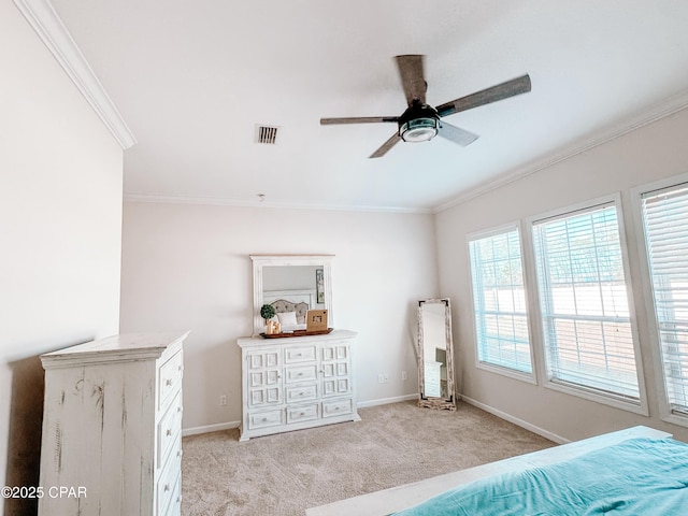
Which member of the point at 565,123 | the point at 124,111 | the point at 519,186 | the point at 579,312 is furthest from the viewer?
the point at 519,186

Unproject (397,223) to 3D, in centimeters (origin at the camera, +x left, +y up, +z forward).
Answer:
(-79, 52, 488)

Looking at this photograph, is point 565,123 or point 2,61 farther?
point 565,123

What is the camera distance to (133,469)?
4.27 feet

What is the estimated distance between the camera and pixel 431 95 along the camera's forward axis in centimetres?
210

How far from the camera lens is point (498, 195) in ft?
12.6

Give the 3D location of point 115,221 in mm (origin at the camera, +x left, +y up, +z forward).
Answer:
(1577, 249, 2260)

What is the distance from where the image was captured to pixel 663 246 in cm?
238

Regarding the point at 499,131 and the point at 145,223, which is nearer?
the point at 499,131

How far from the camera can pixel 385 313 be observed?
465cm

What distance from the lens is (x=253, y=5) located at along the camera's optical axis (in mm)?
1387

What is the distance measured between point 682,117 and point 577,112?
0.65m

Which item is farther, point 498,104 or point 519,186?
point 519,186

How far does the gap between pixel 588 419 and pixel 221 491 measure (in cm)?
314

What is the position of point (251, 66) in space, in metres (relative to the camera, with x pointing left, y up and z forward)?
(0.50, 1.03, 1.76)

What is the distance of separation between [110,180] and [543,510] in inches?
114

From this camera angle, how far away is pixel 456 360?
4566 millimetres

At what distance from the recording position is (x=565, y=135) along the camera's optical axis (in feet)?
9.00

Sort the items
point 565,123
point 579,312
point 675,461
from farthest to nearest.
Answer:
1. point 579,312
2. point 565,123
3. point 675,461

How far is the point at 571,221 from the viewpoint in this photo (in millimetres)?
3055

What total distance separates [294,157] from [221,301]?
2.03m

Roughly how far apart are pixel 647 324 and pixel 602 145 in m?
1.48

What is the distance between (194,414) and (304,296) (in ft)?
6.01
